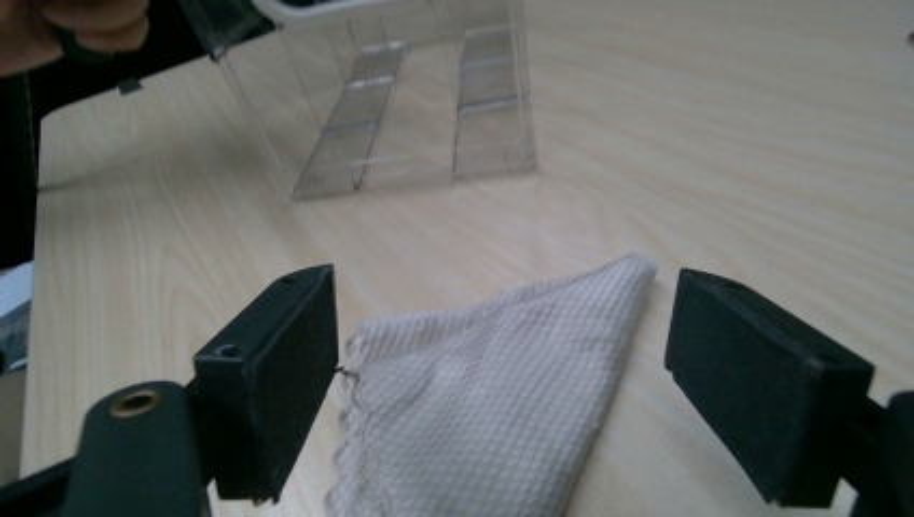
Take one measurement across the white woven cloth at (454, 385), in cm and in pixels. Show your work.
Real size: about 8.4 cm
Opposite edges: (354, 385), (615, 385)
Size in the image = 615 - 354 = 261 px
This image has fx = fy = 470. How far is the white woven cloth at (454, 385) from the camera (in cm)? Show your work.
Depth = focal length * real size / size in the image = 470 * 8.4 / 261 = 15.1 cm
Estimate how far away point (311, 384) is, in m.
0.085
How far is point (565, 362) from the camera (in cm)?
15.6
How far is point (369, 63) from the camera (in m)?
0.421
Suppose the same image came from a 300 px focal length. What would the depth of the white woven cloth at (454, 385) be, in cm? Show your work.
Depth = focal length * real size / size in the image = 300 * 8.4 / 261 = 9.7 cm
